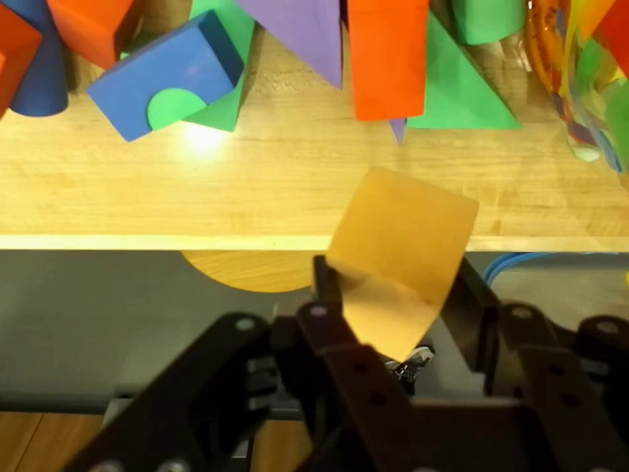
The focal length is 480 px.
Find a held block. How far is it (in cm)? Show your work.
Pixel: (410, 230)
Endpoints: (332, 239), (451, 287)
Span in the image = √((451 − 332)² + (287 − 239)²) = 128 px
Real span ≈ 3.8 cm
Distance = focal length × real span ÷ span in the image = 480 × 3.8 ÷ 128 = 14.2 cm
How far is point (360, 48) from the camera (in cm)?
24.2
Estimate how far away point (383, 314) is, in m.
0.161
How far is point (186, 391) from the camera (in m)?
0.094
